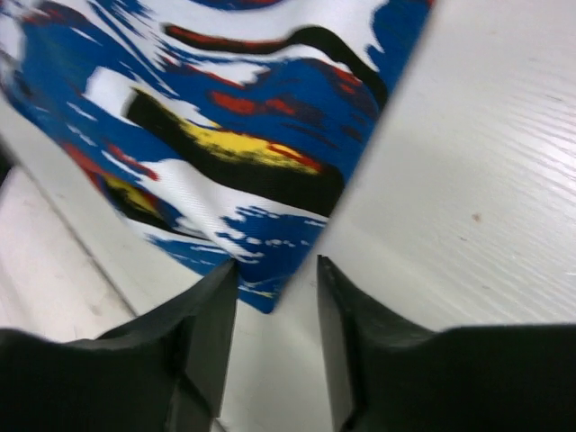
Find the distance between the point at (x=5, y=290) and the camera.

About 32.6 cm

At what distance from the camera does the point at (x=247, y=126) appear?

About 16.1 cm

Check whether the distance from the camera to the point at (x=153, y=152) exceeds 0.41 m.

No

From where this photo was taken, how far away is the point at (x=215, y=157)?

About 16.1 cm

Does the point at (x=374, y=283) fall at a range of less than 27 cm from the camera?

Yes

